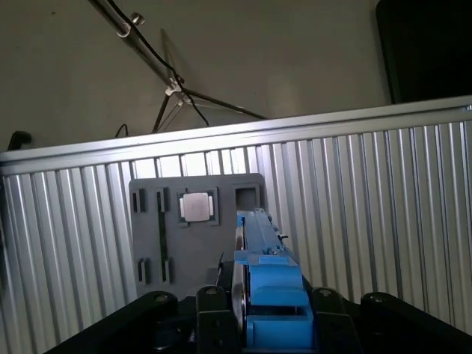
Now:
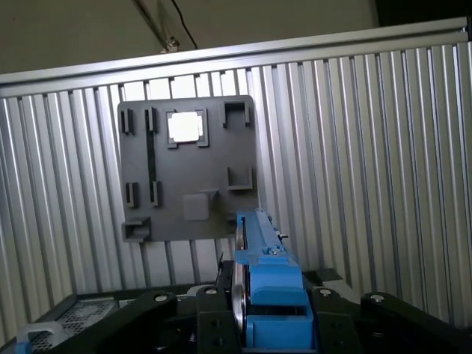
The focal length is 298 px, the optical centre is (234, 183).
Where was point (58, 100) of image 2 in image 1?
[70, 177]
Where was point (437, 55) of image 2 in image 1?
[444, 132]
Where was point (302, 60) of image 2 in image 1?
[311, 138]
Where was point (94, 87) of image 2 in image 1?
[105, 164]
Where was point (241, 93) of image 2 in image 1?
[251, 170]
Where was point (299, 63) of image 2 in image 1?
[308, 140]
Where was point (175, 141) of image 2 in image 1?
[186, 220]
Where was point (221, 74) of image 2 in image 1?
[231, 151]
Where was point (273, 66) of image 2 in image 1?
[283, 143]
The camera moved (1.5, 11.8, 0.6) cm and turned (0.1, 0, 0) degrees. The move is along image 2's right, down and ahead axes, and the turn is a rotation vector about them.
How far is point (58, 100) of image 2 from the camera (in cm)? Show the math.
Same point in image 1: (70, 177)
Lens distortion: small
Corrected for the turn = (70, 177) rotated by (-0.1, 0, 0) degrees = (70, 178)
Shift in y = 178 − 100 = 78 px
Pixels from centre = 178 − 183 = -5 px
Depth = (focal length × move down − pixels from centre × move ahead) ÷ shift = (298 × 11.8 − (-5) × 0.6) ÷ 78 = (3516.4 − (-3)) ÷ 78 = 3519.4 ÷ 78 = 45.1 cm
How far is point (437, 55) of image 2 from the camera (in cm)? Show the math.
Same point in image 1: (444, 132)
Lens distortion: small
Corrected for the turn = (444, 132) rotated by (-0.1, 0, 0) degrees = (444, 133)
Shift in y = 133 − 55 = 78 px
Pixels from centre = 133 − 183 = -50 px
Depth = (focal length × move down − pixels from centre × move ahead) ÷ shift = (298 × 11.8 − (-50) × 0.6) ÷ 78 = (3516.4 − (-30)) ÷ 78 = 3546.4 ÷ 78 = 45.5 cm
